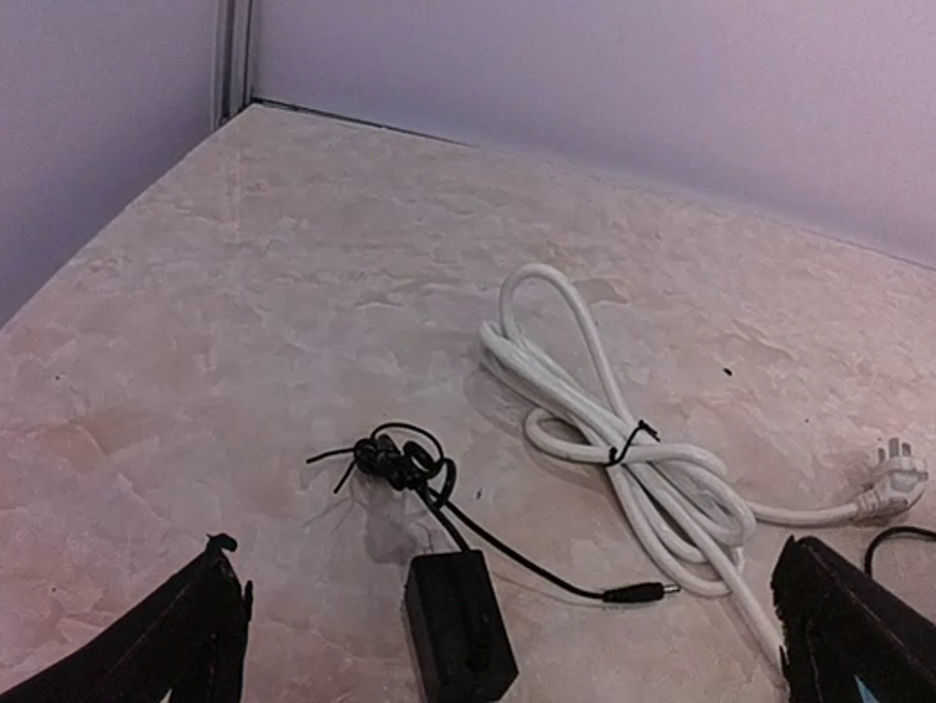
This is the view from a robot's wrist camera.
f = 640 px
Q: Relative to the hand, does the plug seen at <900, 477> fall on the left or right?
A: Right
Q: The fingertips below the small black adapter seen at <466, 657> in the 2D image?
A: No
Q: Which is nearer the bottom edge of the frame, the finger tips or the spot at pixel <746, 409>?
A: The finger tips
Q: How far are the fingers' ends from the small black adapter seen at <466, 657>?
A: 10.8 cm
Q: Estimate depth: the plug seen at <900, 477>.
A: 29.6 cm
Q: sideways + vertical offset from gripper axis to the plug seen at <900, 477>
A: Right: 22.5 cm; down: 14.7 cm
